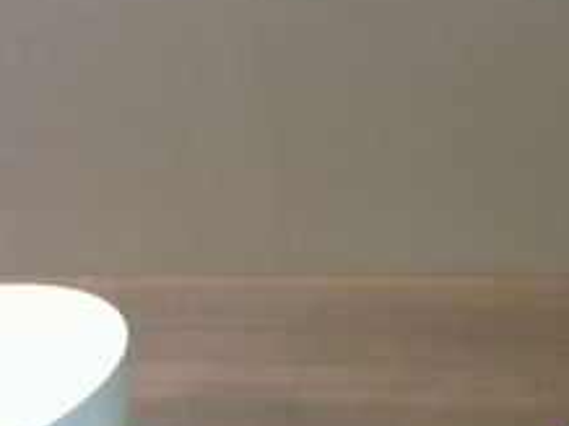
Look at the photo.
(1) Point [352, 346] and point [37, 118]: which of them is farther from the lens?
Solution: Point [37, 118].
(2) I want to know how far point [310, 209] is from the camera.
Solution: 0.644 m.
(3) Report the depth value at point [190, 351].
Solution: 0.570 m.
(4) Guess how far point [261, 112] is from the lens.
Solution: 0.629 m.
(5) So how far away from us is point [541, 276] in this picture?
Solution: 0.600 m.
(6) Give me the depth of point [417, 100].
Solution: 0.588 m.
